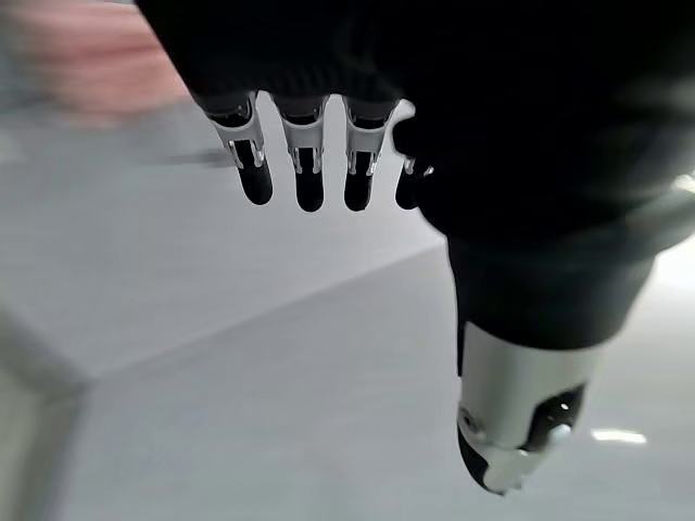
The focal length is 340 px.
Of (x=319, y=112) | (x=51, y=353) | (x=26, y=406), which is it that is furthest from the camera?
(x=51, y=353)

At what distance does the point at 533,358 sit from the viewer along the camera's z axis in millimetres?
131

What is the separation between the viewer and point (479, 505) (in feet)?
2.42

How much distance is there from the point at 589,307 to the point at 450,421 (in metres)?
0.89

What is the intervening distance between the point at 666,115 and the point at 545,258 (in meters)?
0.04

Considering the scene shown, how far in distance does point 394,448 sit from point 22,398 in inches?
37.23

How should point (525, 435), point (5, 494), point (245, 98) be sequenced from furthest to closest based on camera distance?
point (5, 494), point (525, 435), point (245, 98)

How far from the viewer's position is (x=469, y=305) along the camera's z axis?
133 millimetres

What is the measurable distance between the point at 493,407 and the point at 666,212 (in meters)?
0.12

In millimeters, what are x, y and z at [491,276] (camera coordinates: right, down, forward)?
(43, -1, 106)

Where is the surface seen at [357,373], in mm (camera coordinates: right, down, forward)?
(11, 297, 1069)

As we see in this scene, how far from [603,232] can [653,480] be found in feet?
3.15

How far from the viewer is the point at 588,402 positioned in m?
0.87

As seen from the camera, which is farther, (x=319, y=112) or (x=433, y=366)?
(x=433, y=366)

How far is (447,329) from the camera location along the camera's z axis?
1145mm

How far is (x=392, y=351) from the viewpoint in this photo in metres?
1.12

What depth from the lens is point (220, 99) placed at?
8.6cm

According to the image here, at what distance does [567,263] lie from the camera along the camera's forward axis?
0.278ft

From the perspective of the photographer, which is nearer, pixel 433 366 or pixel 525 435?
pixel 525 435

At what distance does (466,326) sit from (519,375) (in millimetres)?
28

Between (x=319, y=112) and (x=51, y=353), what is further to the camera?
(x=51, y=353)

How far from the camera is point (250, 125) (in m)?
0.12

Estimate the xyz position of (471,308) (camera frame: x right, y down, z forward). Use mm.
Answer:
(46, 11, 132)
